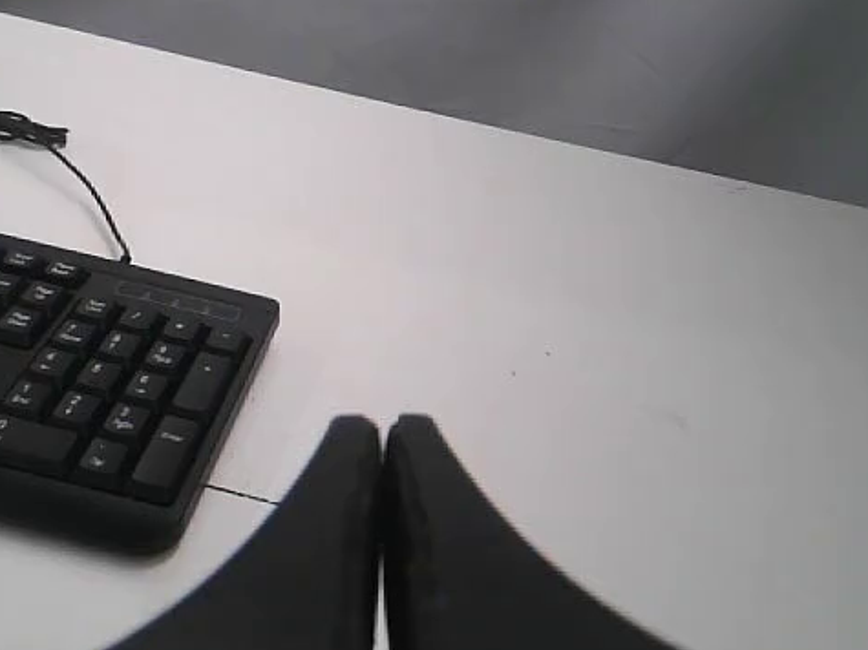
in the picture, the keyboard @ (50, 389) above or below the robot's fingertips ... above
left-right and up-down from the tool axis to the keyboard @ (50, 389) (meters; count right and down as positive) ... [-0.118, 0.085]
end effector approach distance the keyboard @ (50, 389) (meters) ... 0.203
